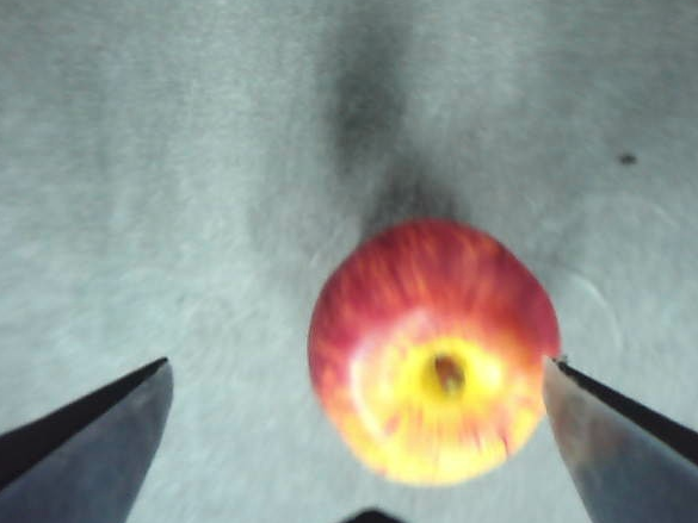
Input: Find the distance between the point at column 241, row 162 and the camera. I need it in inches. Round it.
Output: Roughly 8 inches from the viewpoint.
Input: Find the distance between the apple located at column 433, row 347 and the point at column 177, row 439. I need it in inches. Round it.
Output: 6 inches
Input: Work out how far the point at column 317, row 103 is from the camera's viewpoint. I need it in inches. Round it.
Output: I'd estimate 8 inches.
Input: hey which is further back, the point at column 192, row 38 or the apple located at column 433, row 347
Output: The point at column 192, row 38 is further away.
Input: Estimate the camera's range to the point at column 681, row 219. I need it in inches. Round it.
Output: The depth is 8 inches.
